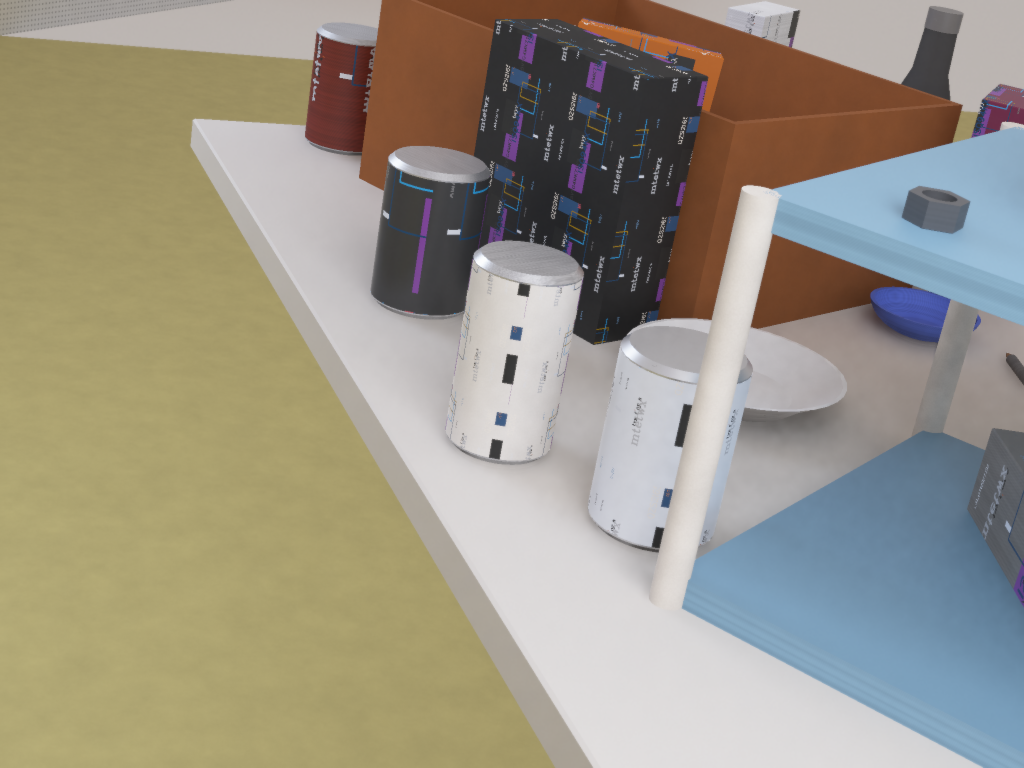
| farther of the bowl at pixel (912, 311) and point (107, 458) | point (107, 458) |
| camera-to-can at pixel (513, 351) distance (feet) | 3.1 |
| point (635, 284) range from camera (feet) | 3.9 |
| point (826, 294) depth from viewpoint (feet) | 4.3 |
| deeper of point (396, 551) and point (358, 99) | point (396, 551) |
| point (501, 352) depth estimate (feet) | 3.1 |
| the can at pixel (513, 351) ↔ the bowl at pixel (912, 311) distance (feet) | 1.7 |
